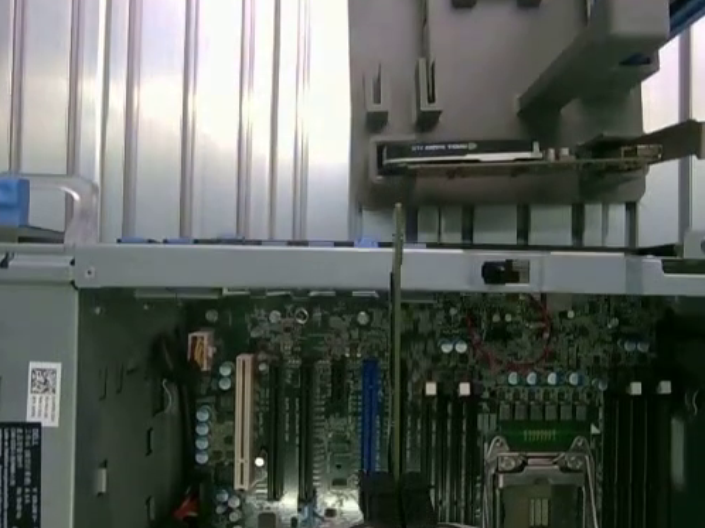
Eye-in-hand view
Estimate the camera's range to the spot at 245,258. Answer in cm.
Approx. 22.3 centimeters.
camera to the spot at 541,125 distance pls
Answer in cm.
Approx. 39.2 centimeters.
What's the distance to the spot at 561,326 from the camera position? Answer in cm.
Approx. 37.4 centimeters.
What's the length of the vector from the spot at 201,19 to the spot at 245,258? Answer in cm.
Approx. 25.5 centimeters.
Camera distance of the spot at 322,20? Answer in cm.
Approx. 40.1 centimeters.
Check whether the distance from the camera to the spot at 432,416 exceeds 17 centimeters.
Yes.
